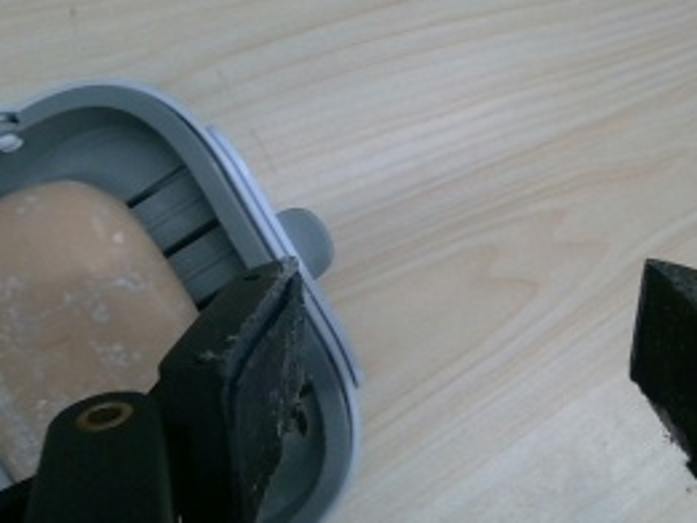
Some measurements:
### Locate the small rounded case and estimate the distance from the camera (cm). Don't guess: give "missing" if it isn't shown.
<140, 345>, 13.3 centimeters

